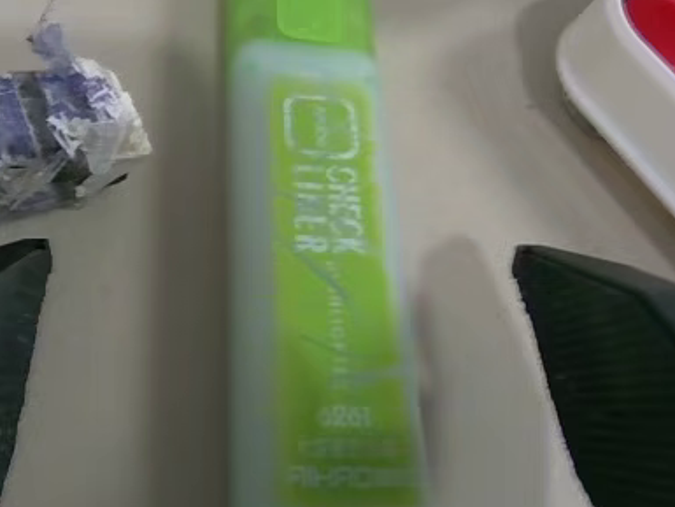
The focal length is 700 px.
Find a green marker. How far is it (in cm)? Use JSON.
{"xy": [325, 428], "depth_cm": 8.4}
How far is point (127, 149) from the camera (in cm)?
10.4
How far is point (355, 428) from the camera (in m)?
0.085
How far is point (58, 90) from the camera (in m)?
0.099
